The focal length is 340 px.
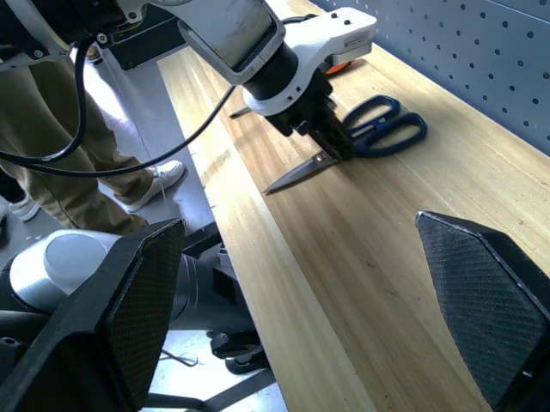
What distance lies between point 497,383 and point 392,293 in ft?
0.643

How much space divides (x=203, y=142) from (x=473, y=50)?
315mm

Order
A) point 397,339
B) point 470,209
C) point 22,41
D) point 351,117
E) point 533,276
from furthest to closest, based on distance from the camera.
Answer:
point 351,117
point 470,209
point 397,339
point 22,41
point 533,276

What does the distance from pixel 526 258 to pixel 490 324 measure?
15mm

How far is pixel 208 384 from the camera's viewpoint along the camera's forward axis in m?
0.911

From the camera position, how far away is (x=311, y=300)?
270 millimetres

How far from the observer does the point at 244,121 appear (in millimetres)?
442

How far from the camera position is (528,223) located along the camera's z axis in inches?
10.36

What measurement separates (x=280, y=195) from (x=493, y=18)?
0.242 meters

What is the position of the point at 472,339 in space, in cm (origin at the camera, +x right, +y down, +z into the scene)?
(4.5, 3.1, 7.7)

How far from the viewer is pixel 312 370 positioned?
0.240m

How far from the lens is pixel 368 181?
12.89 inches

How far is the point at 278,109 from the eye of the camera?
0.923 ft

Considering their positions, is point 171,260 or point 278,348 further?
point 278,348

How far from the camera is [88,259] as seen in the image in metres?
0.329

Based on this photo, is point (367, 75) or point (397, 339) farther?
point (367, 75)

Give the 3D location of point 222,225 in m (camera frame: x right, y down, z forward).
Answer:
(-0.051, 0.021, 0.341)

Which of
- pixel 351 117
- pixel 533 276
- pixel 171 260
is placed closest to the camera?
pixel 533 276

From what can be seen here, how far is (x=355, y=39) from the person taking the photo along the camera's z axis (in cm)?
27.6

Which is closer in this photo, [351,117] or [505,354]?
[505,354]

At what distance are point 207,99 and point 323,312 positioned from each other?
0.369 m

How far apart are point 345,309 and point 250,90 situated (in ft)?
0.623

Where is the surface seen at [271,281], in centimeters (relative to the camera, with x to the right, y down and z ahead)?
(-0.1, 6.6, 28.9)
